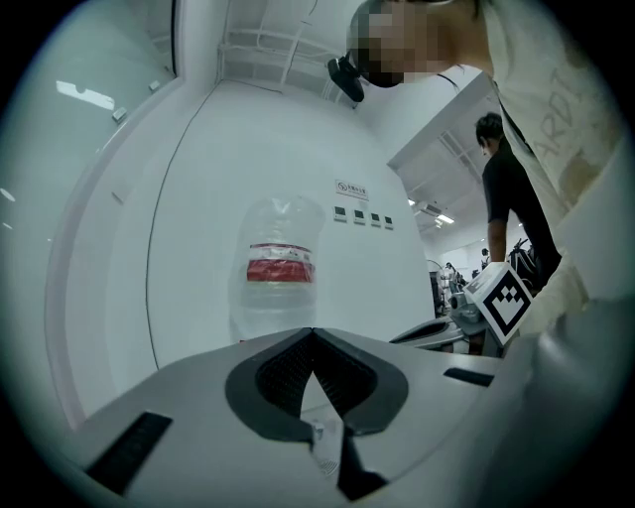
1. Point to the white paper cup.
I can't tell, because I don't see any white paper cup.
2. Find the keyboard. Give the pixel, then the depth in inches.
The camera can't see the keyboard from here.
